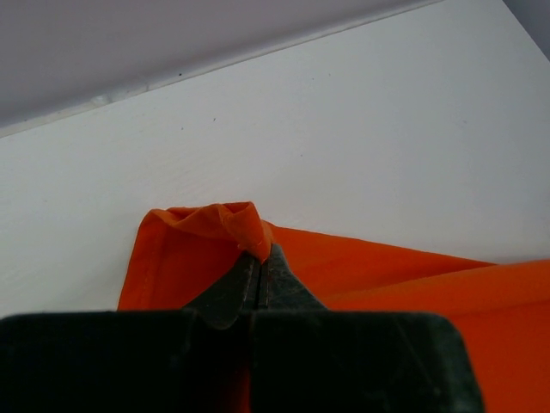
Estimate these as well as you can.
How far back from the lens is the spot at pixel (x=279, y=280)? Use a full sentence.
The z-distance from the camera to the spot at pixel (x=279, y=280) is 3.8 inches.
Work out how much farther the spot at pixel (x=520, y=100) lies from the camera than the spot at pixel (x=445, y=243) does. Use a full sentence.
Along the optical axis, the spot at pixel (x=520, y=100) is offset behind the spot at pixel (x=445, y=243) by 4.2 inches.
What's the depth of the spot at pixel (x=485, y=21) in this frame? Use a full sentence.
The depth at the spot at pixel (x=485, y=21) is 16.2 inches.
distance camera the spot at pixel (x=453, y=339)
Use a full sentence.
From the lens, the spot at pixel (x=453, y=339) is about 1.3 inches away.
